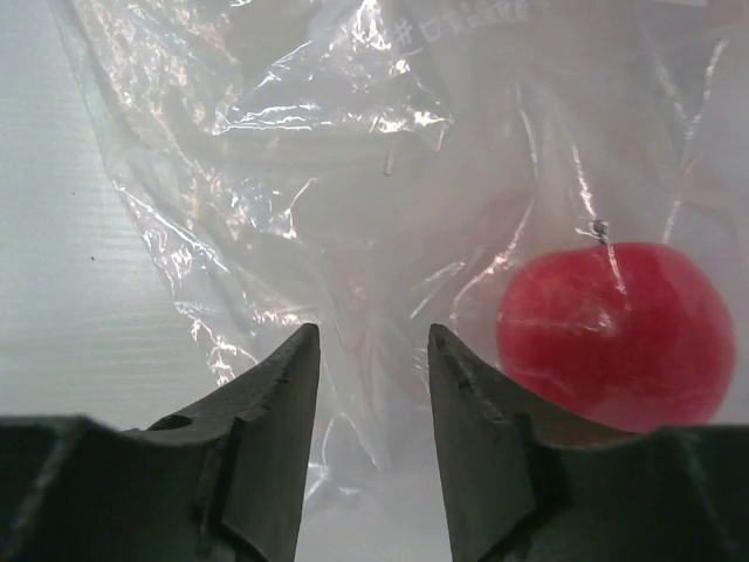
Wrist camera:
how far is the red fake fruit at (609, 334) off the gripper centerline, left or right?
A) left 2.9 in
B) right 2.9 in
B)
